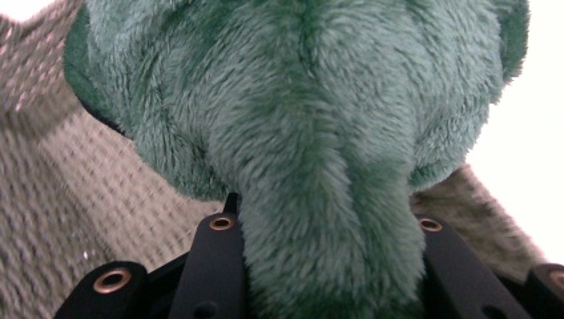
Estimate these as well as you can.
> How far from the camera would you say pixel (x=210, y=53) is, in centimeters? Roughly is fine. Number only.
7
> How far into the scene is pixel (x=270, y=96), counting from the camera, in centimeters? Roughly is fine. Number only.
7
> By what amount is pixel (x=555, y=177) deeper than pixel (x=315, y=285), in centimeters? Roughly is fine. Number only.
19
